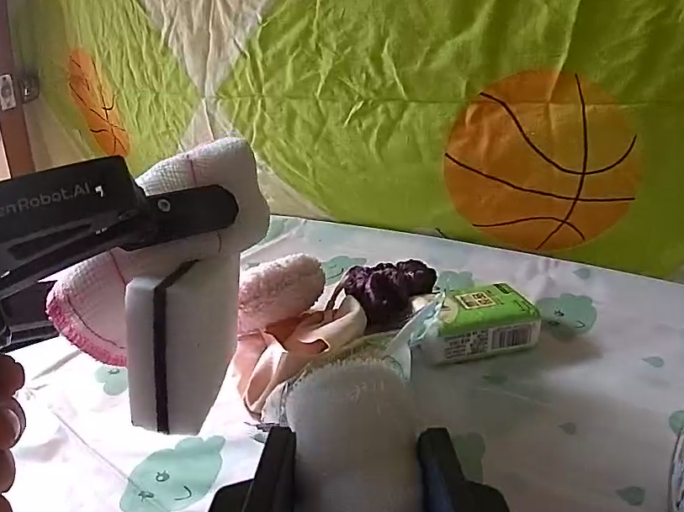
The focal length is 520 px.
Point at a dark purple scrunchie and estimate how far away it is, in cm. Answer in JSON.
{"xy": [383, 287], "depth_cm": 31.7}
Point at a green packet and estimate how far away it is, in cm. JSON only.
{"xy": [481, 320], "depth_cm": 28.5}
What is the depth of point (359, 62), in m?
0.368
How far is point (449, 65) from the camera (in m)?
0.332
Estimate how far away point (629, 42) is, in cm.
25.9
